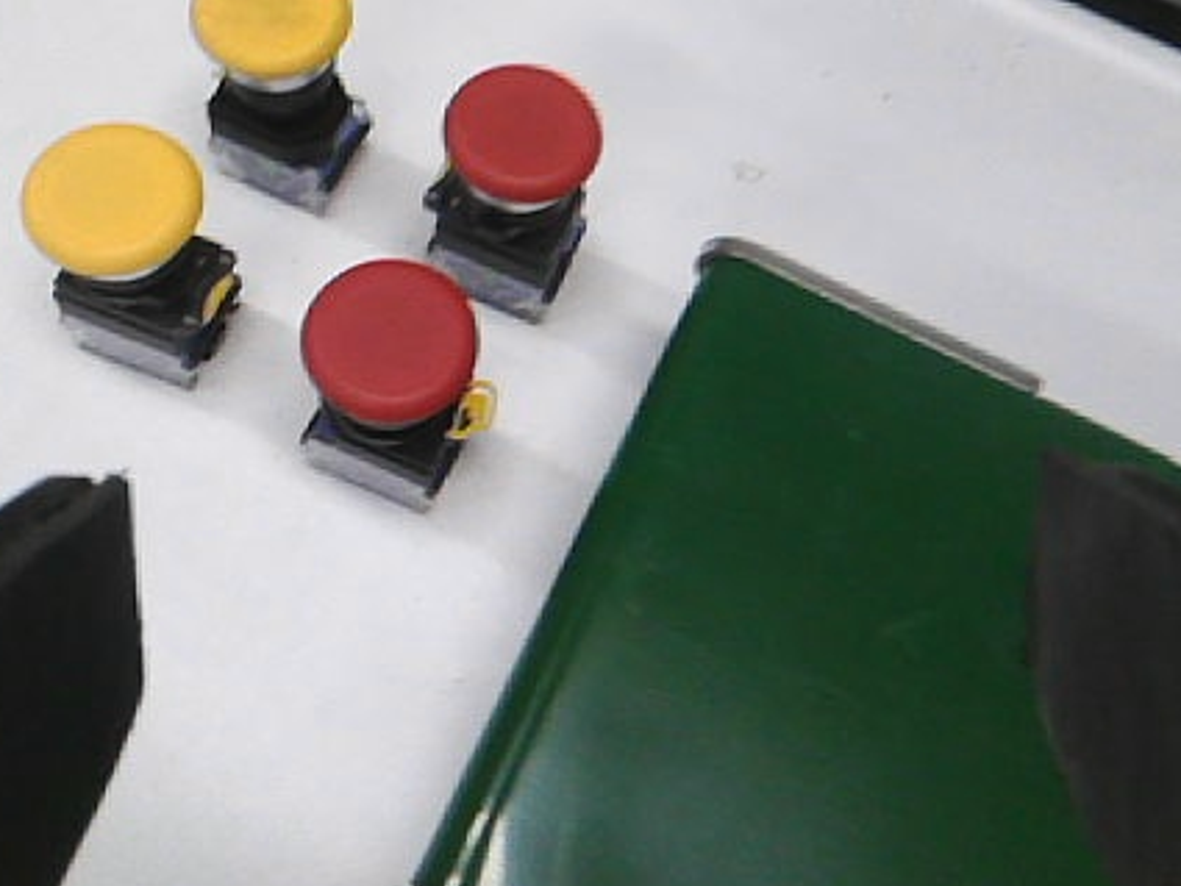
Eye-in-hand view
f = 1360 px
the way the yellow button at x=115, y=195 has to move sideways to be horizontally centred in the shot: right.
As the camera sees it, getting the red button at x=393, y=323 to the yellow button at x=115, y=195 takes a move of 61 mm left, 28 mm up and 6 mm forward.
